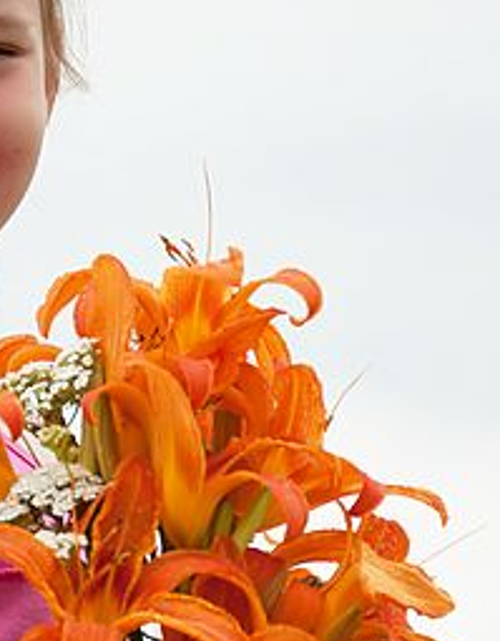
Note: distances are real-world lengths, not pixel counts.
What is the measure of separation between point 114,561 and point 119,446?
109 mm

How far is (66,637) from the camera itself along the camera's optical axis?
191cm

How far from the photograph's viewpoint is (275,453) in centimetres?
206

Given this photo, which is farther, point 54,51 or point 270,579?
point 54,51

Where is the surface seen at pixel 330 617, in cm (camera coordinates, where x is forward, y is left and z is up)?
(204, -7, -25)

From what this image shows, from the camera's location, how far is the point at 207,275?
212 cm

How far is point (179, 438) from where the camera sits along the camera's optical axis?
1.98m

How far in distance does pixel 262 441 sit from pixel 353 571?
0.44ft

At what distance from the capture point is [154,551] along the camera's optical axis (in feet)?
6.64

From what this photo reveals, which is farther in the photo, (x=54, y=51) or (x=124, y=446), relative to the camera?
(x=54, y=51)

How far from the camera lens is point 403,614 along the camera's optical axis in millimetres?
2094

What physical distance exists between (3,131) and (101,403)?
1.64 feet

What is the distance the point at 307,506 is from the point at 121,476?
0.16 m

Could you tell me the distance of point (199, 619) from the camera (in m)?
1.91

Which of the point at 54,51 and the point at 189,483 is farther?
the point at 54,51

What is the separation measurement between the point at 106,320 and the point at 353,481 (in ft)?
0.86

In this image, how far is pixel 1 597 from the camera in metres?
2.27

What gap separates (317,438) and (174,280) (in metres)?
0.19

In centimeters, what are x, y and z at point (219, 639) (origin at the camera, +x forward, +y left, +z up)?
(189, 2, -25)

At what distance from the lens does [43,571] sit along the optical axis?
1.95 metres

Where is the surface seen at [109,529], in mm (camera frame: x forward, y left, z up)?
(1971, 115, -171)
